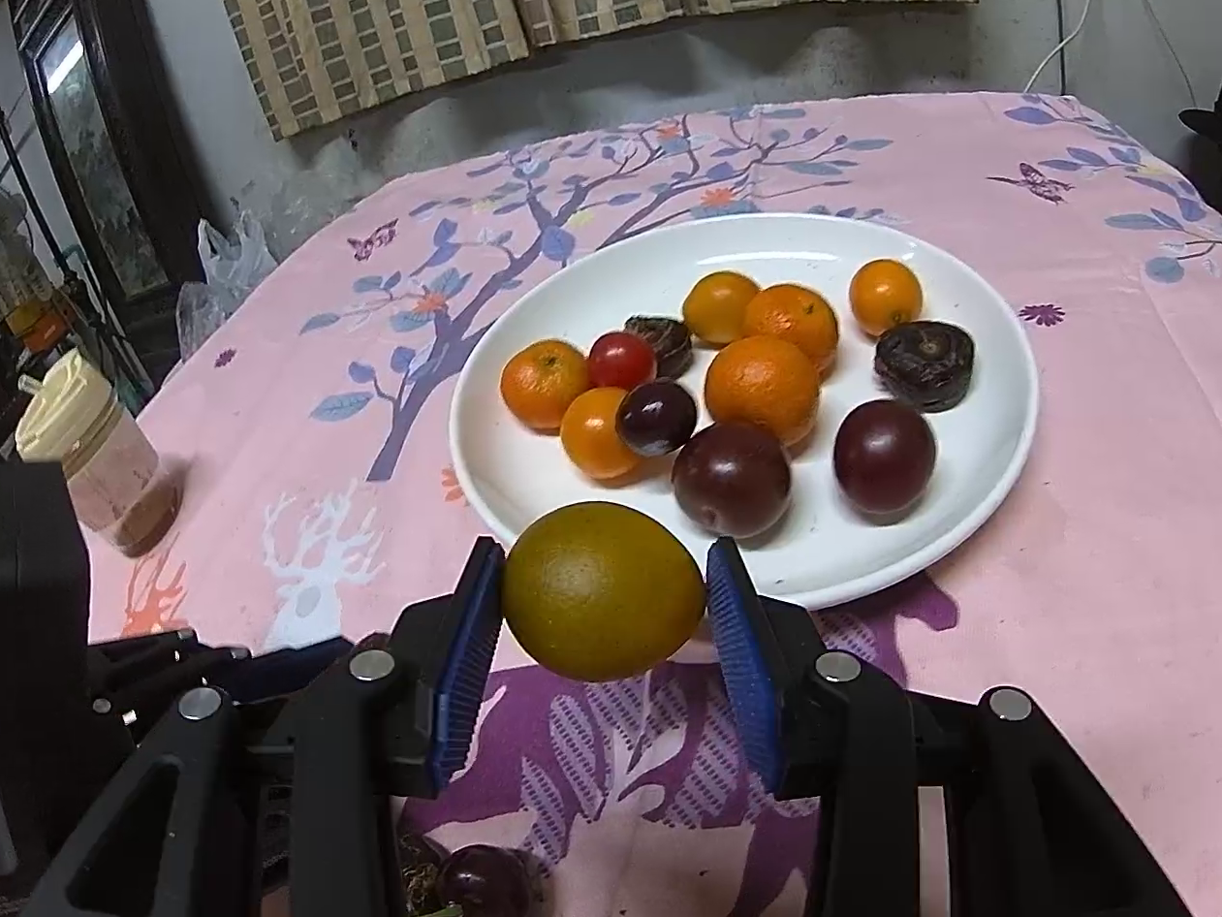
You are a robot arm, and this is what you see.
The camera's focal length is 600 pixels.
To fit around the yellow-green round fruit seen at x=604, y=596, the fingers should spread 3.7cm.
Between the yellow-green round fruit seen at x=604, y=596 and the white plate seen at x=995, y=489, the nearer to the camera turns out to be the yellow-green round fruit.
